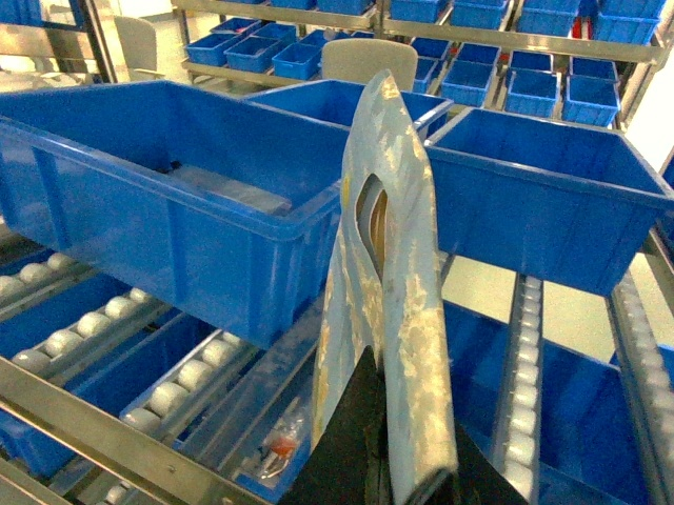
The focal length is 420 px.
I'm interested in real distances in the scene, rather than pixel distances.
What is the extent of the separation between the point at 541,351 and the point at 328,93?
788mm

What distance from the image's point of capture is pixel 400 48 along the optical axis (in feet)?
5.322

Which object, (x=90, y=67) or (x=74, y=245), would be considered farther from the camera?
(x=90, y=67)

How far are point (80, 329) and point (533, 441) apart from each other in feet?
1.650

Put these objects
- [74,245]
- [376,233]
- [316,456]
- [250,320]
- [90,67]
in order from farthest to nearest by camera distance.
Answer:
[90,67], [74,245], [250,320], [376,233], [316,456]

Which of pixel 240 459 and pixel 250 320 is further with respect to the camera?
pixel 250 320

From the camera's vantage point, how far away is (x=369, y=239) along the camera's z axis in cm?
11.5

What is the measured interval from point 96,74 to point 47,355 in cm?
89.2

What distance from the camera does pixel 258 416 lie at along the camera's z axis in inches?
15.23

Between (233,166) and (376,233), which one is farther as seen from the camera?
(233,166)

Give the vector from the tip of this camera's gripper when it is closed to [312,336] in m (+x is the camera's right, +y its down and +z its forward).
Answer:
(-0.046, 0.057, 0.362)

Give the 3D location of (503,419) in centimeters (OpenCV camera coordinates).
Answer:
(15.9, 15.7, 42.1)

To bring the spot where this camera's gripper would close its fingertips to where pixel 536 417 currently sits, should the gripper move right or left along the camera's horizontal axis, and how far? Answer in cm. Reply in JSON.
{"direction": "right", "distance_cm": 18.5}

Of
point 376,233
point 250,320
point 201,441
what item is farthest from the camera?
point 250,320

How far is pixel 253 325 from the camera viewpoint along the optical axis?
1.411ft

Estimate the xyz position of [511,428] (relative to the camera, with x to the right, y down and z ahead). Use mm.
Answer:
(160, 160, 404)

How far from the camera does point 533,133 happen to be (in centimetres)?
95.1

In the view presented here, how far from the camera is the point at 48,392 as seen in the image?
0.416 metres

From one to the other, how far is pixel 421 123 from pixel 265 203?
30.2 centimetres

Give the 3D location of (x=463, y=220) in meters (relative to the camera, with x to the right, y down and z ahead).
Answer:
(0.192, -0.070, 0.682)

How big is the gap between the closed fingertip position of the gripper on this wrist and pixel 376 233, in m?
0.033

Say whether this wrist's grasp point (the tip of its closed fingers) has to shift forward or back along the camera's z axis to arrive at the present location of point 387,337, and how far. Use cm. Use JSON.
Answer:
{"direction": "back", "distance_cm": 2.4}

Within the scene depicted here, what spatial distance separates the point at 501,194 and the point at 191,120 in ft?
1.791

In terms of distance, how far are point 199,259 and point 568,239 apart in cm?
51.8

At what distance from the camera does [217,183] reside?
0.735m

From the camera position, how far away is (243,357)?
1.553 ft

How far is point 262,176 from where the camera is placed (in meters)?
0.730
